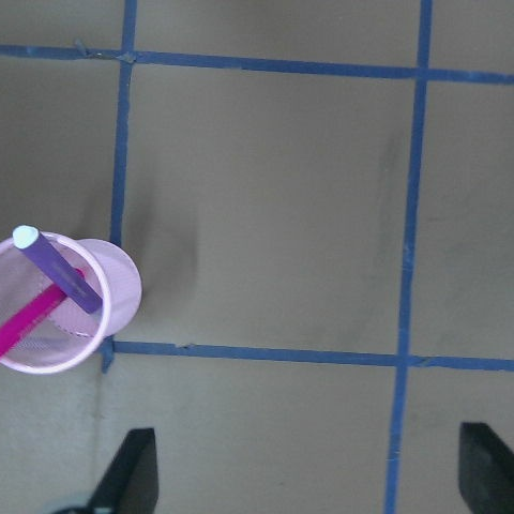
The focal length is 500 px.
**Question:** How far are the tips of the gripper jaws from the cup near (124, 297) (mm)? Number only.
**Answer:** 228

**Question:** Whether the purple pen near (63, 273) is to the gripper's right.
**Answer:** No.

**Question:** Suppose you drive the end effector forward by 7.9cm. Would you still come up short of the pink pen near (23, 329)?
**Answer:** Yes.

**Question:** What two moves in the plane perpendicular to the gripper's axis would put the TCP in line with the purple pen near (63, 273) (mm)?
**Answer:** left 145 and up 31

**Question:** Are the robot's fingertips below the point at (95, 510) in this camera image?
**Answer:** No.

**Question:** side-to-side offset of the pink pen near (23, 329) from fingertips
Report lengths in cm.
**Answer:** left 17.0

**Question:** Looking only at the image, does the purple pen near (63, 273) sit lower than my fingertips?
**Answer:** No.

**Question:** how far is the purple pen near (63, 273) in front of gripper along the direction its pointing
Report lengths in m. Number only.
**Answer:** 0.164

